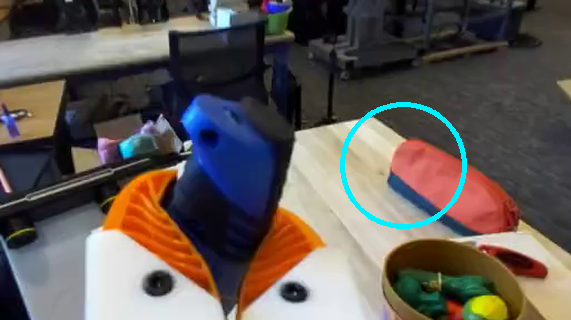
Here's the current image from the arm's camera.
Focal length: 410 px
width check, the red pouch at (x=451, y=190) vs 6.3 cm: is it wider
yes
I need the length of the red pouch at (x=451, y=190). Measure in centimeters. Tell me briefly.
Roughly 22.8 cm.
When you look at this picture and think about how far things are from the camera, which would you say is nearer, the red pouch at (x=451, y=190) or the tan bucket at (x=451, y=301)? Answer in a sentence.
That would be the tan bucket.
